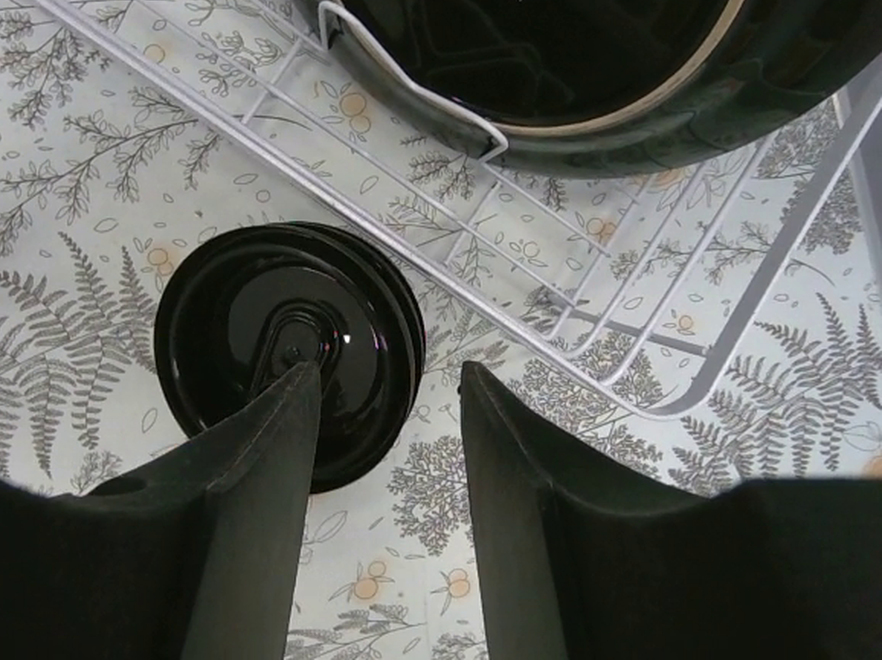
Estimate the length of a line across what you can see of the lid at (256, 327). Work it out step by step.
Actual span ≈ 8.9 cm
Edge pixels: (166, 287), (412, 399)
Apparent span = √((412 - 166)² + (399 - 287)²) = 270 px
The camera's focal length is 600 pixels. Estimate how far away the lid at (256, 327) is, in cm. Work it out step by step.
Distance from the camera = focal length · actual span / apparent span = 600 · 8.9 / 270 = 19.8 cm
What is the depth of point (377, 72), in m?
0.229
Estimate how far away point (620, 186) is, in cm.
30.8
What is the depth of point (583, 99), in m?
0.198
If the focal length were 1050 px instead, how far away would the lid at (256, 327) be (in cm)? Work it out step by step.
Distance from the camera = focal length · actual span / apparent span = 1050 · 8.9 / 270 = 34.6 cm
